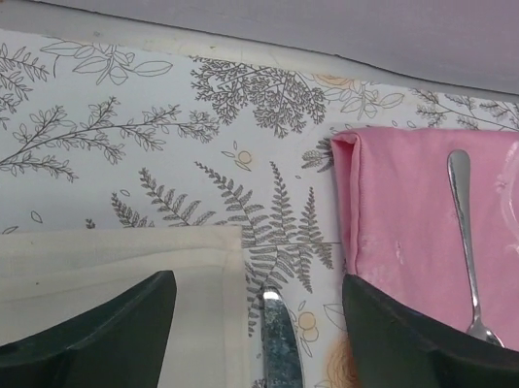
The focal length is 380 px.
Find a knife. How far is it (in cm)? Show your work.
Position in the image: (282, 359)
Edges: (266, 377), (303, 375)
Size in the image = sqrt((303 - 266)^2 + (377 - 375)^2) = 37 px
Real size: about 2.1 cm
Depth = focal length * real size / size in the image = 380 * 2.1 / 37 = 21.6 cm
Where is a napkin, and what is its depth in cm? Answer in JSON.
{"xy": [22, 283], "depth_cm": 17.8}
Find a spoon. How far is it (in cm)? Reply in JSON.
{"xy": [459, 164], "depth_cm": 25.4}
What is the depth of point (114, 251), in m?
0.19
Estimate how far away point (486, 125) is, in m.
0.27
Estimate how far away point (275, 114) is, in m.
0.22
